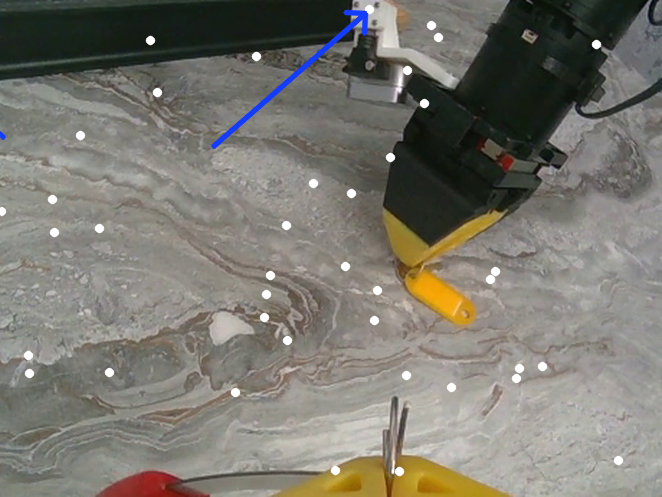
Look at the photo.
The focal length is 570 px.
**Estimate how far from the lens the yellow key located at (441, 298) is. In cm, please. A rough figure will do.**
33 cm

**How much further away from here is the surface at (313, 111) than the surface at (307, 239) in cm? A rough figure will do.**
8 cm

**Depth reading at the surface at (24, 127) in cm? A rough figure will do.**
33 cm

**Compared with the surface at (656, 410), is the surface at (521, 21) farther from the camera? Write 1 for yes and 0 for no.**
0

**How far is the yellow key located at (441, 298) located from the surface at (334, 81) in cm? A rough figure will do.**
21 cm

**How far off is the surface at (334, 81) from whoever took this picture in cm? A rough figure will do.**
45 cm

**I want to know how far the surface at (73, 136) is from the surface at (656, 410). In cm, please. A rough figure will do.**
39 cm

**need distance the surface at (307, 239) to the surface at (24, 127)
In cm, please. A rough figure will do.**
17 cm

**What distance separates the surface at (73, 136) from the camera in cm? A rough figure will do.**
34 cm

